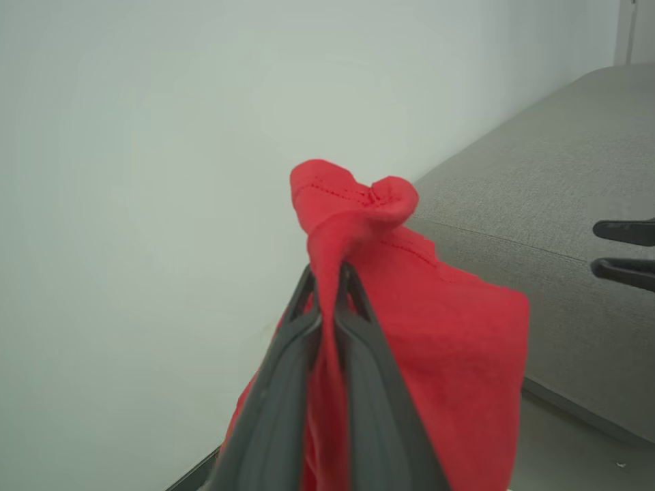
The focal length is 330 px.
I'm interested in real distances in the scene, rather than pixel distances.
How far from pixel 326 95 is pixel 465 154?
353mm

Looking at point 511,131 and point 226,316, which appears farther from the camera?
point 511,131

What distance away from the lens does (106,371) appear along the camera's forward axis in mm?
449

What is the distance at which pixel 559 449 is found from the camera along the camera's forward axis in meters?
0.498

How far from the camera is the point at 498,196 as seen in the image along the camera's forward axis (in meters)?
0.514

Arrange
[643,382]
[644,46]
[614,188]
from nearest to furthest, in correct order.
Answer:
[643,382], [614,188], [644,46]

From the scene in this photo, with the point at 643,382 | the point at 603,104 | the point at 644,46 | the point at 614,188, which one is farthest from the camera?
the point at 644,46

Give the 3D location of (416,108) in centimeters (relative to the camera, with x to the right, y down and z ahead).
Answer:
(18.7, -28.5, 70.0)

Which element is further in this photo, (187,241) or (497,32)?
(497,32)

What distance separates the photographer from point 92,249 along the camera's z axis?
0.408 meters

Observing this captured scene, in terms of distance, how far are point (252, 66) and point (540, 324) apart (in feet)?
1.752

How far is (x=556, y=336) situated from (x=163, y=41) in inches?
24.51

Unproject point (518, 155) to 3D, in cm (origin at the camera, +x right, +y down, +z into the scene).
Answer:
(34.2, -16.2, 59.3)

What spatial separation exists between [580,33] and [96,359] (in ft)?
5.017

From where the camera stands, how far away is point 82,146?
37.8cm

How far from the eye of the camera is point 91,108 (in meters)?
0.374

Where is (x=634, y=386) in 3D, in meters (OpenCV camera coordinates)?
(0.371, 0.170, 0.374)

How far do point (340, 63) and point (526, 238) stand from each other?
0.401 m

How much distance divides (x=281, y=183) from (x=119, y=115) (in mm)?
239

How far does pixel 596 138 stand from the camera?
552 millimetres

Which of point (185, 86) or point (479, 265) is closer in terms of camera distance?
point (185, 86)

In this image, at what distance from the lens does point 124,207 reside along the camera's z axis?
41.9 cm

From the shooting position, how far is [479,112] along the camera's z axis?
0.834 metres
